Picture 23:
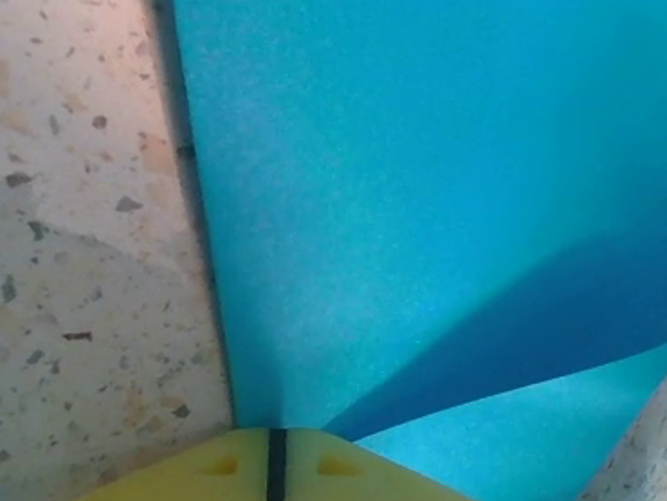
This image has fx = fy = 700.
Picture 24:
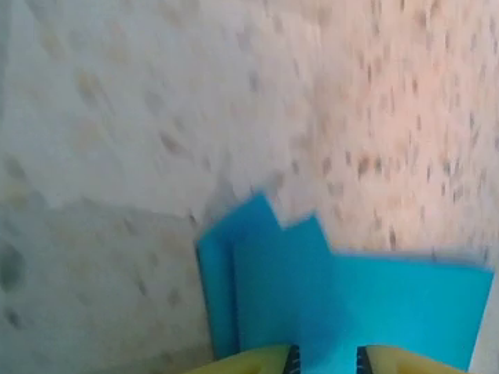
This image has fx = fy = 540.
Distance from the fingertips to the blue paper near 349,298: 17 mm.
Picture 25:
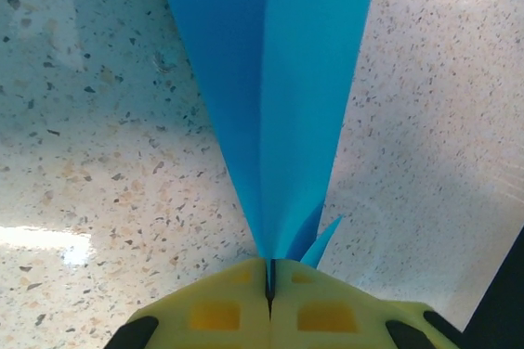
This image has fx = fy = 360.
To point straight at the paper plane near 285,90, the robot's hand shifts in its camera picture up.
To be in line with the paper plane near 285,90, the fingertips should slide 4 mm to the right.
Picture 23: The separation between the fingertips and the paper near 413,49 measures 58 mm.
